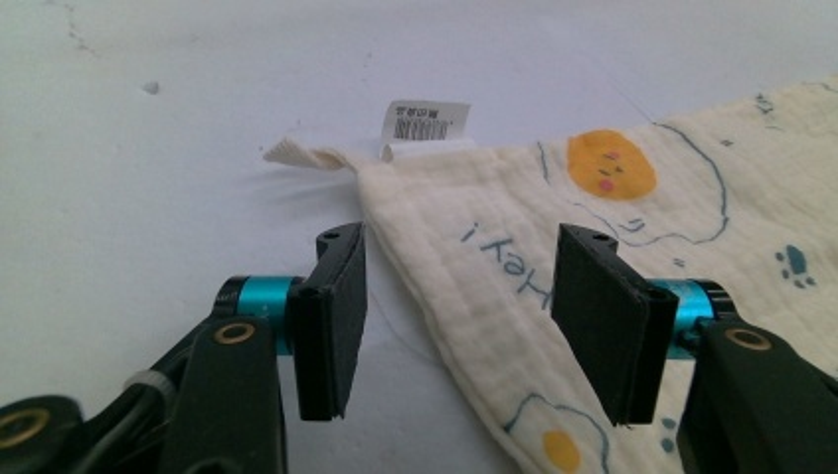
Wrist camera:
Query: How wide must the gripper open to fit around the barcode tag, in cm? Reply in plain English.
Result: The true width of the barcode tag is 1.3 centimetres.
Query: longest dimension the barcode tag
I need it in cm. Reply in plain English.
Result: Tip to tip, the barcode tag measures about 3.1 centimetres.
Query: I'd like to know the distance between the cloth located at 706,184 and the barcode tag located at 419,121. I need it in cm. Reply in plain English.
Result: Straight-line distance, the cloth located at 706,184 to the barcode tag located at 419,121: 11.9 centimetres.
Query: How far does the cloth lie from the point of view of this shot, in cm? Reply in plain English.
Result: The camera is separated from the cloth by 17.2 centimetres.
